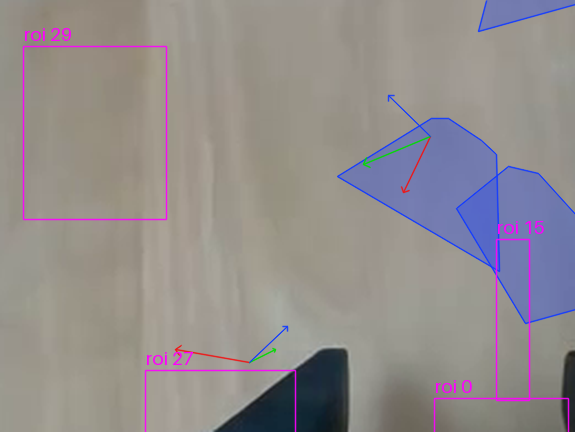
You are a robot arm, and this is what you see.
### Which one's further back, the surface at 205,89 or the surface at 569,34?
The surface at 205,89.

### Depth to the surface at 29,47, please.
176mm.

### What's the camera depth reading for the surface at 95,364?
144mm.

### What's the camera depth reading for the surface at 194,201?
146mm.

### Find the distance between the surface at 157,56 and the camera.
161mm.

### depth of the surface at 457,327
119mm.

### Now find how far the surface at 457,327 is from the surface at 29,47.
119mm.

